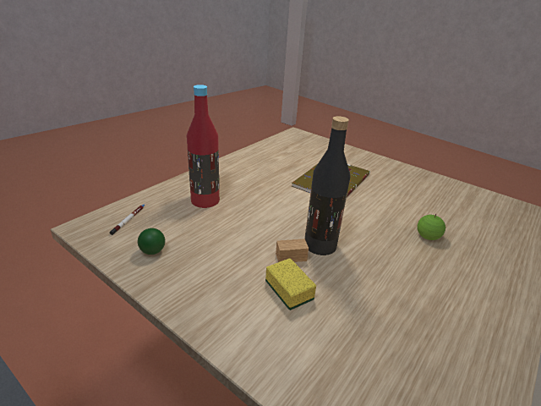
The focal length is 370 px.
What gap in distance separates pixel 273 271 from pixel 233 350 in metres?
0.17

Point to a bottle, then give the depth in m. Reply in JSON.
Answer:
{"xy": [329, 194], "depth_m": 0.736}

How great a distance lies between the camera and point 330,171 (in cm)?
71.9

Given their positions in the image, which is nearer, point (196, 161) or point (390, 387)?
point (390, 387)

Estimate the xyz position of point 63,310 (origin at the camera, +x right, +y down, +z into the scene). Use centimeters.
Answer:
(-97.1, 50.6, 172.4)

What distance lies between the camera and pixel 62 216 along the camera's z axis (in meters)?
2.36

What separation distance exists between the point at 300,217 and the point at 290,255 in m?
0.18

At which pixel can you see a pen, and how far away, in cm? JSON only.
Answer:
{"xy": [126, 219], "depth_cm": 87.6}

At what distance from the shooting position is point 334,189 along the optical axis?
729 mm

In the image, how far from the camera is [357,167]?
1189 millimetres

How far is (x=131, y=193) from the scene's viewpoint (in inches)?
104.20

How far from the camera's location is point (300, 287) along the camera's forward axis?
2.225ft

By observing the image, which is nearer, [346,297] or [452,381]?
[452,381]

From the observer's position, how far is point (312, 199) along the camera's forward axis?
76.9 cm

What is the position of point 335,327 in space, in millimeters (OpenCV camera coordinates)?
(115, 221, 651)

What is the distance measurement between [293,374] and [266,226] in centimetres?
39.4

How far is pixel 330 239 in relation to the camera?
79.9cm

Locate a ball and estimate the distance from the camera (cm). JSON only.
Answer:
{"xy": [150, 241], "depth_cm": 75.5}

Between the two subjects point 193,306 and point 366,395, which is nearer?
point 366,395

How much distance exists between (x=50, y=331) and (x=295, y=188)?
4.369 ft
